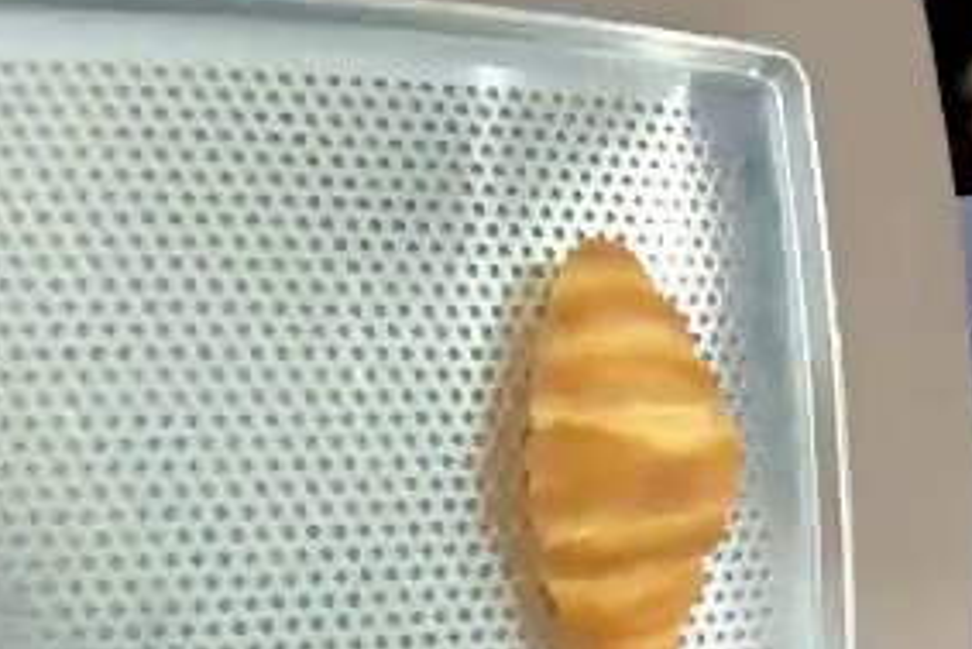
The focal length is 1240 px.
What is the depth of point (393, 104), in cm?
39.9
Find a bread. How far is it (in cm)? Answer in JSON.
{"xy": [616, 472], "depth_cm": 35.7}
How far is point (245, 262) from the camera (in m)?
0.381
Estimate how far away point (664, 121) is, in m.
0.425
